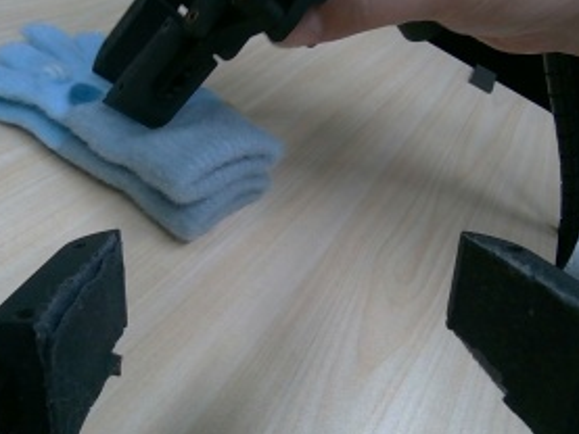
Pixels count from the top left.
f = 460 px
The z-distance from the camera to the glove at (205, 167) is 0.168 meters.
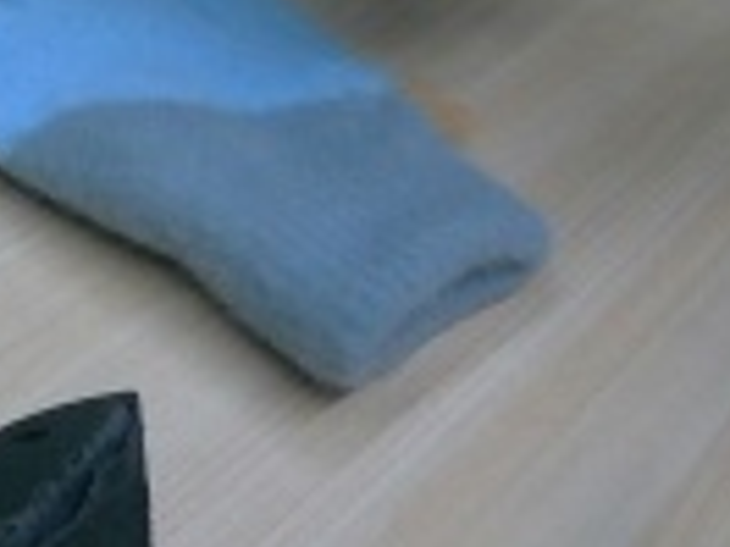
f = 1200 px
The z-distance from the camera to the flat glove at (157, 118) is 0.201 meters.
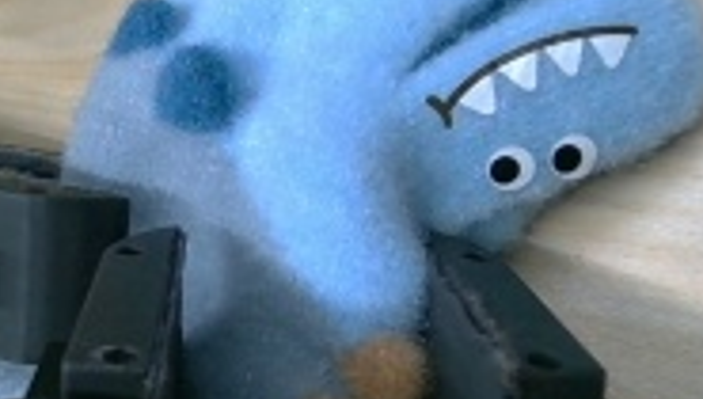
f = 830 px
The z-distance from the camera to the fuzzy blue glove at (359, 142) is 0.107 meters.
